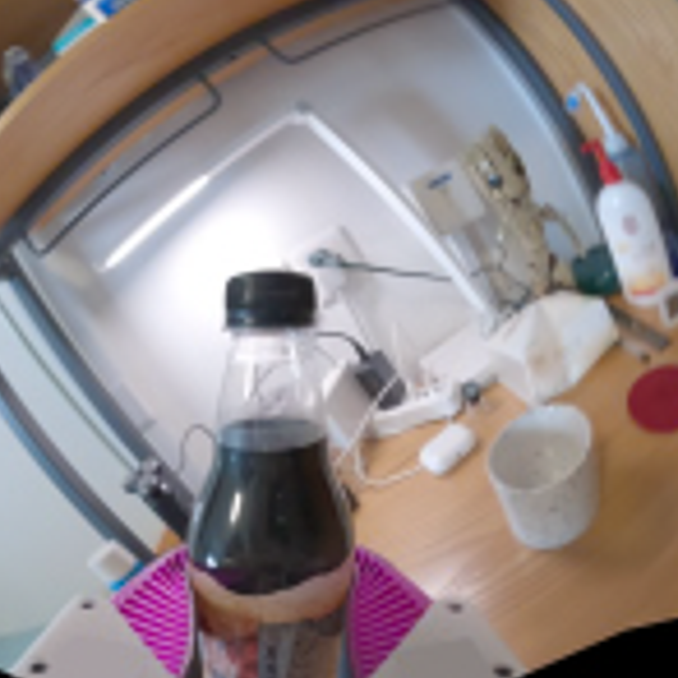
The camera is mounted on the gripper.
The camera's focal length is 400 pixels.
Query: what's the real distance the black cap at column 269, row 306 to the wooden table at column 445, row 560
Tell me briefly.
Result: My estimate is 285 mm.
Query: in the picture how much farther away the wooden table at column 445, row 560 is than the black cap at column 269, row 306
Tell me briefly.
Result: 190 mm.
Query: How far apart, point to point, are the white cup at column 541, row 468 and the surface at column 269, row 71? Tell me briefly.
Result: About 582 mm, straight-line.
Query: Work out how far the small stuffed toy at column 505, row 200 is from the surface at column 380, row 615. Tell me briefly.
Result: Roughly 438 mm in a straight line.
Query: dist the surface at column 20, row 274 to the surface at column 191, row 66? Tell me briefly.
Result: Close to 414 mm.
Query: Where along the depth axis is the small stuffed toy at column 505, row 200, counting from the camera? Tell me briefly.
Result: Roughly 413 mm.
Query: Could you figure out which of the white cup at column 541, row 468 and the surface at column 191, row 66 is farther away? Tell me briefly.
Result: The farther one is the surface at column 191, row 66.
Query: Which is nearer to us in this shot, the surface at column 611, row 339 or the surface at column 182, row 597? Tell me briefly.
Result: The surface at column 182, row 597 is in front.
